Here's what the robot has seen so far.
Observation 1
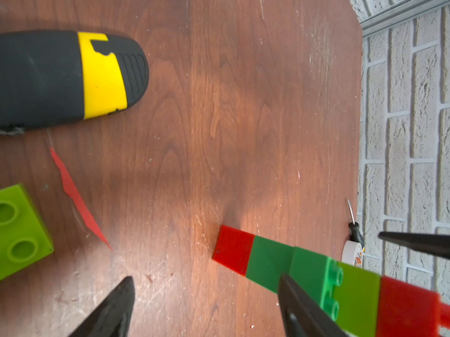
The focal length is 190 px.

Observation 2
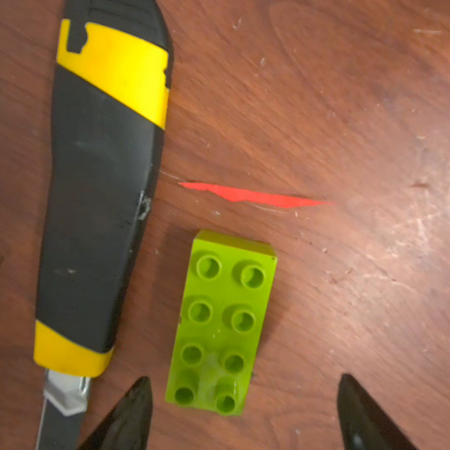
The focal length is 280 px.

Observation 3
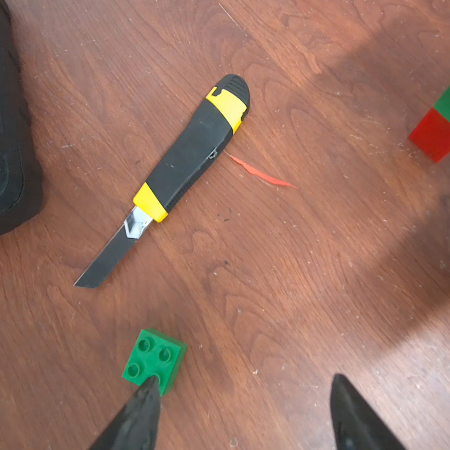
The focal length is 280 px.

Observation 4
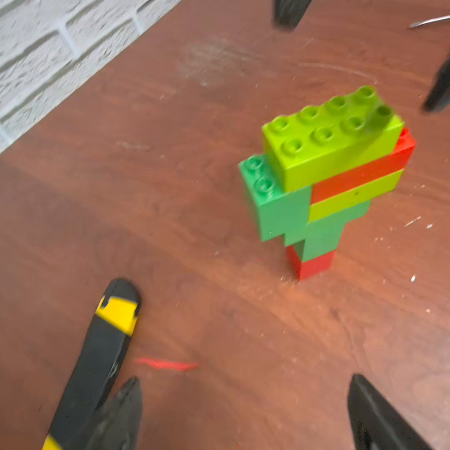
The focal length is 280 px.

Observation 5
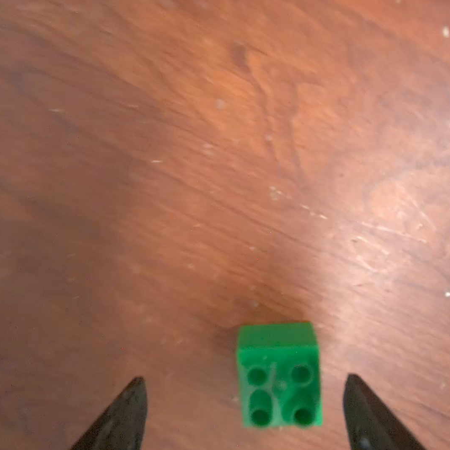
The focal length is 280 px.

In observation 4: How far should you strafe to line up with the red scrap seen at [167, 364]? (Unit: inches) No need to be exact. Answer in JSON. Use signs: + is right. {"right_in": -3}
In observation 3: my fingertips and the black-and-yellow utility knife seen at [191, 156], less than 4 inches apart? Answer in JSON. {"value": false}
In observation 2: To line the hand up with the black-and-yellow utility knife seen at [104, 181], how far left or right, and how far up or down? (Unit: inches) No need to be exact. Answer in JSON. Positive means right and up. {"right_in": -2, "up_in": 2}
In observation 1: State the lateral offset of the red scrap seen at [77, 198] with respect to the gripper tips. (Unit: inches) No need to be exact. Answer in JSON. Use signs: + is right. {"right_in": -3}
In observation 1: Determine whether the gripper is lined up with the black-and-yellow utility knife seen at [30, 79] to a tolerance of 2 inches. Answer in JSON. {"value": false}
